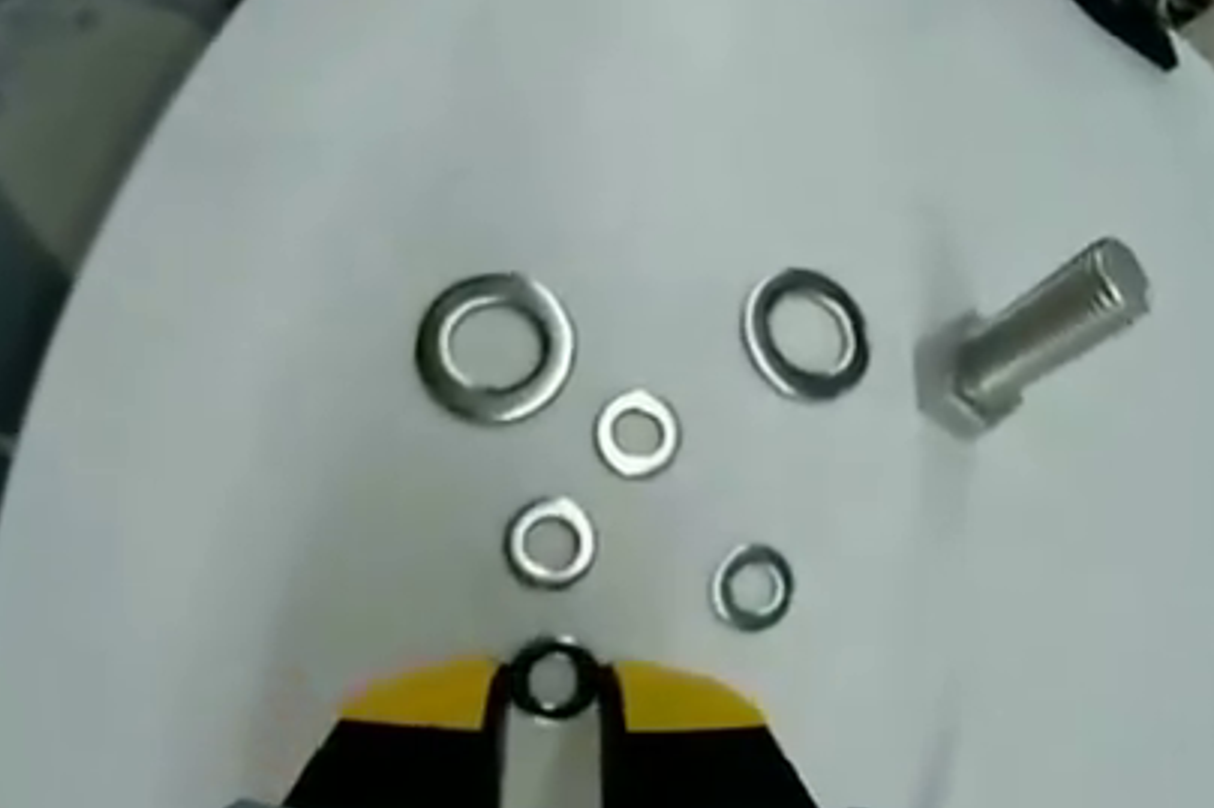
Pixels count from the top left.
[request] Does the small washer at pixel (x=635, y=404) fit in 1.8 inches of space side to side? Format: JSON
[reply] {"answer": true}
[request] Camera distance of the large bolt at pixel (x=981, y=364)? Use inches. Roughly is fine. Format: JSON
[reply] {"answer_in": 5}
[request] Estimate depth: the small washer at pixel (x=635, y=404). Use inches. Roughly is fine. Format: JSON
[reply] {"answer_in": 6}
